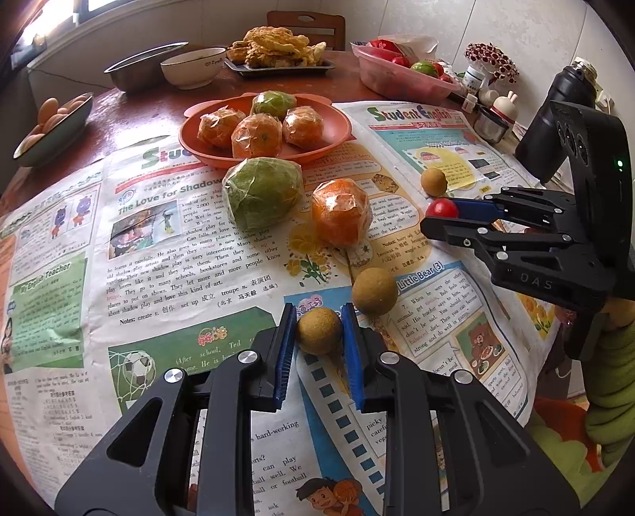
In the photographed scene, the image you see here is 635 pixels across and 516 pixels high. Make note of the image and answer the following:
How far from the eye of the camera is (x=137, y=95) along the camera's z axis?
29.1 cm

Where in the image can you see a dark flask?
(572, 91)

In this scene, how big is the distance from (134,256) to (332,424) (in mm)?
156

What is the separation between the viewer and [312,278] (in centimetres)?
14.3

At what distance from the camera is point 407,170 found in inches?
8.72

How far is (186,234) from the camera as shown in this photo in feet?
0.48

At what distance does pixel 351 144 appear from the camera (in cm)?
23.1

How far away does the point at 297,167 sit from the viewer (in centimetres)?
15.1

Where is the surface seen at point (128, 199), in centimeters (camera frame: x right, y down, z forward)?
(-15.5, -4.5, 15.4)

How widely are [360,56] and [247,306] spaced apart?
0.42 m

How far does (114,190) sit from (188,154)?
79 mm

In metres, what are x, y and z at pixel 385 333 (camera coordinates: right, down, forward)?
(0.039, 0.045, 0.130)

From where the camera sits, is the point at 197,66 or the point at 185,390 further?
the point at 197,66

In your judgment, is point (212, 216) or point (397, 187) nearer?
point (212, 216)

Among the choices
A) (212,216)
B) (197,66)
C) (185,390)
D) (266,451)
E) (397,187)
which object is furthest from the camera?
(197,66)

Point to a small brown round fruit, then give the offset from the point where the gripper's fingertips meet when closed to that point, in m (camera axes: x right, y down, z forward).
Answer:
(319, 330), offset (0.001, -0.001, -0.024)

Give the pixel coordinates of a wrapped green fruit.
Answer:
(261, 193)

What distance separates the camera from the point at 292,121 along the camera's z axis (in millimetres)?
188

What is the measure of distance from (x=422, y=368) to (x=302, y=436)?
0.248 ft

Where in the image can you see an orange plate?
(190, 139)

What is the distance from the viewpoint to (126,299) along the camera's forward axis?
11.4cm
